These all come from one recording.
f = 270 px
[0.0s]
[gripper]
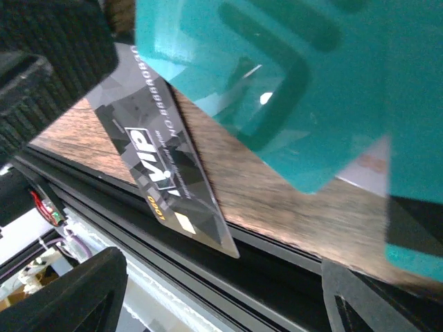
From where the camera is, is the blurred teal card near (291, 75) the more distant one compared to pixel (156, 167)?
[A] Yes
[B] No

B

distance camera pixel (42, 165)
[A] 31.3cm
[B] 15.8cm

A

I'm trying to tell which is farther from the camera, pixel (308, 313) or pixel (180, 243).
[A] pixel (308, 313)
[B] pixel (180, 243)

B

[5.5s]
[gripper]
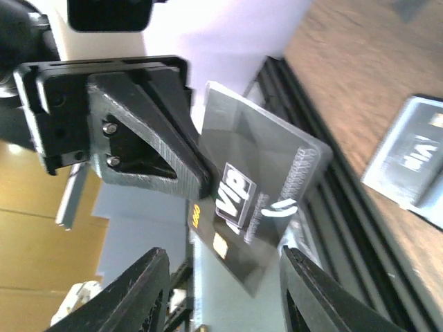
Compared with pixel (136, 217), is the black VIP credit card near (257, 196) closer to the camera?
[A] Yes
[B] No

A

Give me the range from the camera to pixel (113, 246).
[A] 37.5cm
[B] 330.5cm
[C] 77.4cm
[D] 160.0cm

B

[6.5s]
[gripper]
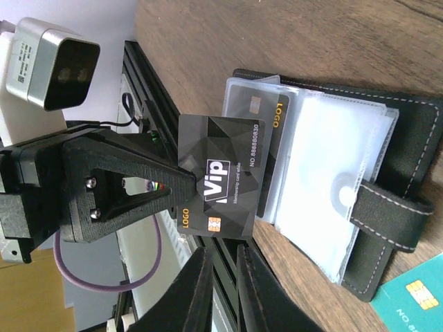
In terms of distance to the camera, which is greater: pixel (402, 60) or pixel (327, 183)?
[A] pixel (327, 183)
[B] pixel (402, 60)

A

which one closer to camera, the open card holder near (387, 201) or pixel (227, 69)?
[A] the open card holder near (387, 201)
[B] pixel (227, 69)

A

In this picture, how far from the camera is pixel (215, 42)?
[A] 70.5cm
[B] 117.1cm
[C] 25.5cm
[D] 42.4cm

C

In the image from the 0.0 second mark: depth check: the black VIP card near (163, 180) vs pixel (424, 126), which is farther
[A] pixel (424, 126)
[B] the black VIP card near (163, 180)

B

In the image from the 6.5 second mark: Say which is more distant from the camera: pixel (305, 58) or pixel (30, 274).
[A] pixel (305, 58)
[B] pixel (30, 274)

B

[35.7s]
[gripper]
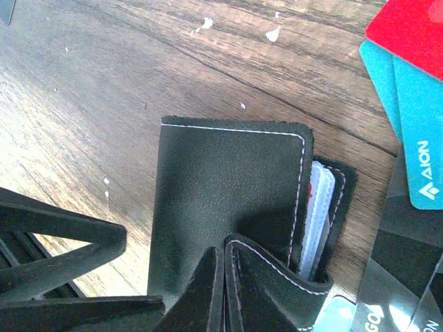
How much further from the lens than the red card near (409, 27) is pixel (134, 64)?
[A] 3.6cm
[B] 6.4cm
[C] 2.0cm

B

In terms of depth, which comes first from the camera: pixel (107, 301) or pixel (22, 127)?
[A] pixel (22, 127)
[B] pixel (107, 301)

B

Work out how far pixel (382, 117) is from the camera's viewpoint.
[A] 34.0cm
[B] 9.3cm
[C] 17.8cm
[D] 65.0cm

B

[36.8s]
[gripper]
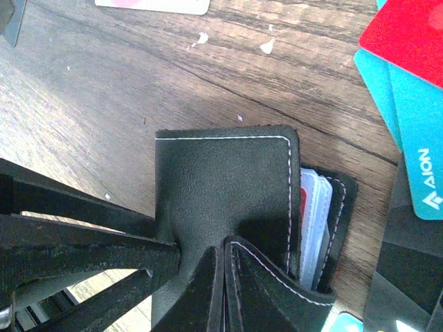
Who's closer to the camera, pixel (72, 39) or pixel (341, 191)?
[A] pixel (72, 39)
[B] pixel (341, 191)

B

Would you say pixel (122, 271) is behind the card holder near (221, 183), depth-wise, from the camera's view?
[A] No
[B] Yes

B

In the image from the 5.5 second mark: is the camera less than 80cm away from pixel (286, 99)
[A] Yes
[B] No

A

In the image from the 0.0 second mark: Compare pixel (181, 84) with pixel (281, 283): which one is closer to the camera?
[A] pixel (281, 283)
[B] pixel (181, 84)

B

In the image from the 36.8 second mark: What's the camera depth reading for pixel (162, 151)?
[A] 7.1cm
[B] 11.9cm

B

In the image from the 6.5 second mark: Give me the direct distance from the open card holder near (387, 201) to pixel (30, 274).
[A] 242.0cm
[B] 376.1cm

B

